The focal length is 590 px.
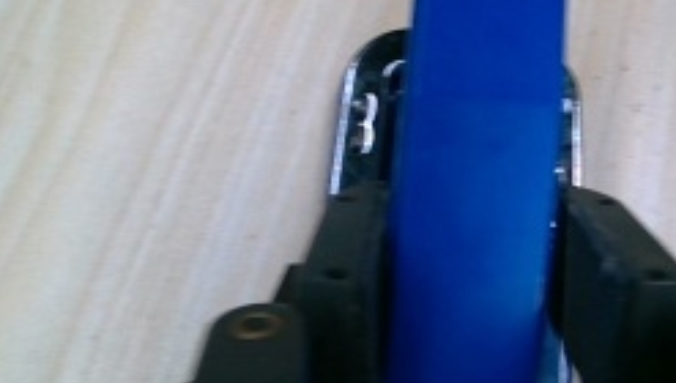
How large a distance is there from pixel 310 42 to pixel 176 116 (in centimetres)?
3.9

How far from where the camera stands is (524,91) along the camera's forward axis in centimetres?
8.8

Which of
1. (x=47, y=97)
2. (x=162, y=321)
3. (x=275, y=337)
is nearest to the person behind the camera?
(x=275, y=337)

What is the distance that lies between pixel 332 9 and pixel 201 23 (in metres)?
0.03

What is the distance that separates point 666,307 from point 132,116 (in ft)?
0.43

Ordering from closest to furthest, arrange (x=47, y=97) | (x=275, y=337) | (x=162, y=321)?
(x=275, y=337) → (x=162, y=321) → (x=47, y=97)

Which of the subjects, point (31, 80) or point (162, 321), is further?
point (31, 80)

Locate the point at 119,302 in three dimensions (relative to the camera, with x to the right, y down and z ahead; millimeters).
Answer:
(-47, 25, 137)

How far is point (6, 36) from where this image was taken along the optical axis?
169 mm

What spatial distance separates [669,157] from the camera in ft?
0.45

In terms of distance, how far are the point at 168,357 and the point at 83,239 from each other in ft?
0.11

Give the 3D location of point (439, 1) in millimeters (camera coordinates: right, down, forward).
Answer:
(16, -29, 92)

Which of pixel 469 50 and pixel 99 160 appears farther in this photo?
pixel 99 160

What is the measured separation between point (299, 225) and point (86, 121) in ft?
0.20

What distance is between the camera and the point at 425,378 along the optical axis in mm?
84

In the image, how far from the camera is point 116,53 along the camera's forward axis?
0.539 ft

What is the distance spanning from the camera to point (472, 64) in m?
0.09

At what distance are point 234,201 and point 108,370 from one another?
1.77 inches

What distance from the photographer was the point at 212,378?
0.211 feet

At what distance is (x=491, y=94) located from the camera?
0.09 m

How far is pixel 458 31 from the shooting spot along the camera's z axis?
91 millimetres

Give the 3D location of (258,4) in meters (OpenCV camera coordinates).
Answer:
(-0.020, -0.050, 0.167)

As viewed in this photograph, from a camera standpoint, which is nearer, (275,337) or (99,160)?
(275,337)
